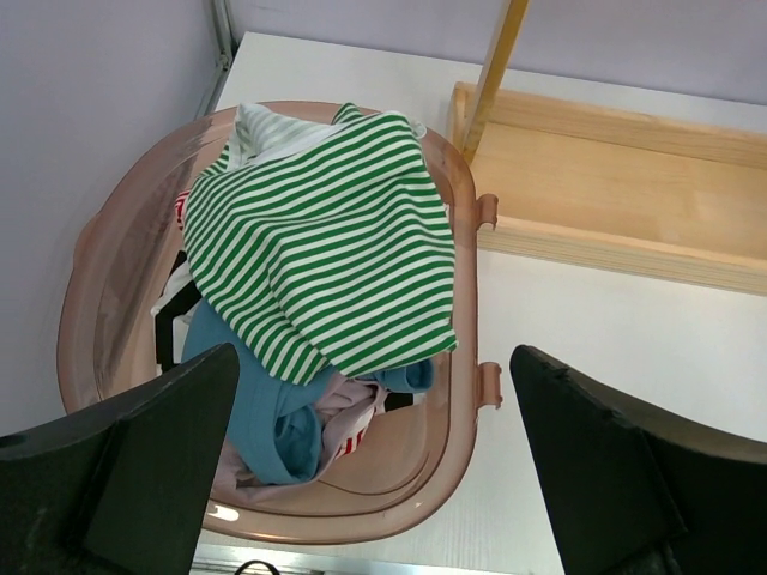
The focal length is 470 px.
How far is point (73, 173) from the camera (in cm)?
42.7
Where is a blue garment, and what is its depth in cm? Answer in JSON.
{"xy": [276, 428], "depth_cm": 37.2}
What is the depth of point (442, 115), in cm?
68.2
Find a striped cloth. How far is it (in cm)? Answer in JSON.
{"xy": [318, 240], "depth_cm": 34.2}
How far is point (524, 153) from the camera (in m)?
0.65
